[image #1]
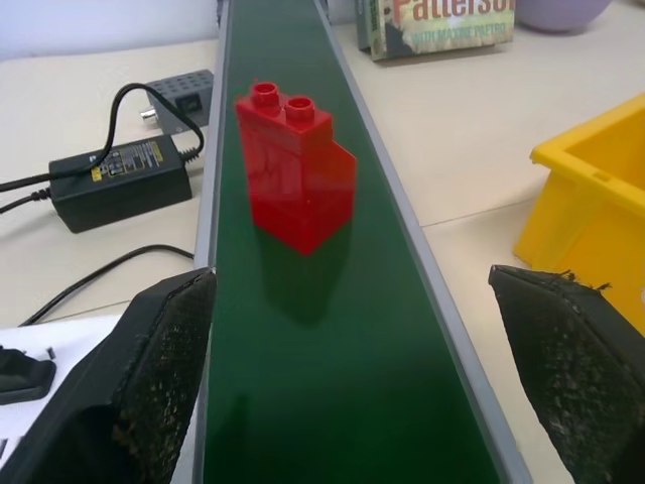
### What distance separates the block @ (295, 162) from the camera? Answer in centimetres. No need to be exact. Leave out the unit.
14

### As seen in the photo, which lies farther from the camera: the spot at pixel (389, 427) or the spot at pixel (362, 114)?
spot at pixel (362, 114)

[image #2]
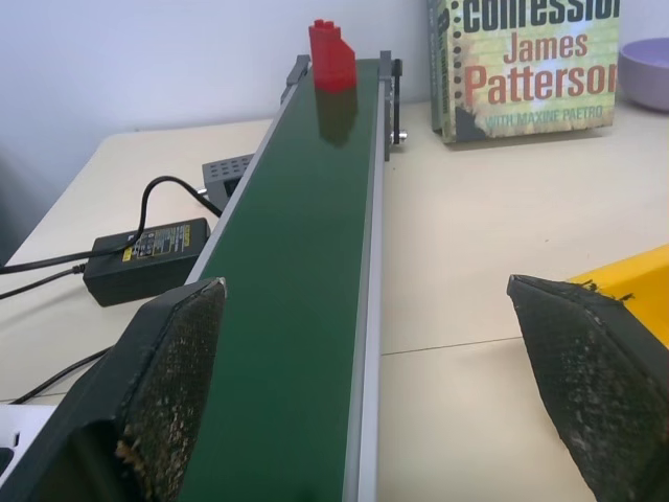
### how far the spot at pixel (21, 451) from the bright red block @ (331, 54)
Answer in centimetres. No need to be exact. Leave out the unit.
38

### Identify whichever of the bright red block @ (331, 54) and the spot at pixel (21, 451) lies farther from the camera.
bright red block @ (331, 54)

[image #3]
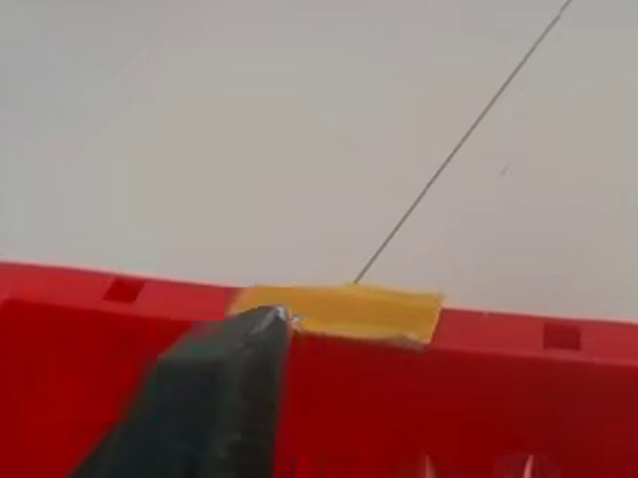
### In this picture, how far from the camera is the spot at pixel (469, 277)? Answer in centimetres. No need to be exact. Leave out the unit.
28

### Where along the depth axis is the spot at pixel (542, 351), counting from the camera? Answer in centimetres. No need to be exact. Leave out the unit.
15

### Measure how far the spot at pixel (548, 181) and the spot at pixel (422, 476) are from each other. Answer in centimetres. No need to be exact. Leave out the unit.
17

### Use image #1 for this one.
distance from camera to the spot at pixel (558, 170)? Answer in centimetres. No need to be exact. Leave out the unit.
19

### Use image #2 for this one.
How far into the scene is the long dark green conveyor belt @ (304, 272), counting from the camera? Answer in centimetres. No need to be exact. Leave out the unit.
20

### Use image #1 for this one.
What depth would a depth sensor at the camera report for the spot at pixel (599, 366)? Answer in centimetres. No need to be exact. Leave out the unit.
6

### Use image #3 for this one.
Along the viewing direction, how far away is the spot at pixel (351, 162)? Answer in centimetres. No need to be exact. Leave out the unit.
35

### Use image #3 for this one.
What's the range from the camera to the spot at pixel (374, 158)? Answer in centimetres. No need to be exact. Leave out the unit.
35

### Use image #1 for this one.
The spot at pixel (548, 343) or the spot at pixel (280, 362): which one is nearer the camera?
spot at pixel (548, 343)

